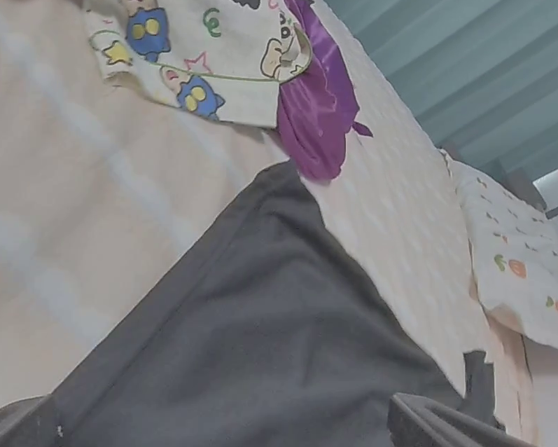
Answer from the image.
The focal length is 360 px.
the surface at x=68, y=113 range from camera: 0.169m
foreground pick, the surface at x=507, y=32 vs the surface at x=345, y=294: the surface at x=345, y=294
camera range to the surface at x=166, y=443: 0.126m
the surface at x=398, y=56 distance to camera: 1.388m
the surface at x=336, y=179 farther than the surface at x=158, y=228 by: 0.204m
